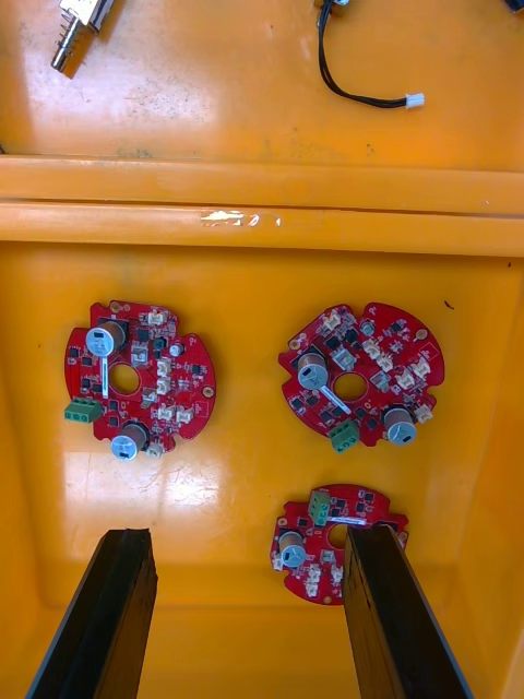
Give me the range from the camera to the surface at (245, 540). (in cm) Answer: Close to 29.7 cm.
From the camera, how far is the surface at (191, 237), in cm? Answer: 16.8 cm.
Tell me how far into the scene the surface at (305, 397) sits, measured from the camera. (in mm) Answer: The depth is 258 mm.
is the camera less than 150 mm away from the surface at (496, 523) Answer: Nope
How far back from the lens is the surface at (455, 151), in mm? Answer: I'd estimate 219 mm.
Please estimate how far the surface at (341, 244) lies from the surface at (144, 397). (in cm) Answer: About 14.4 cm, straight-line.
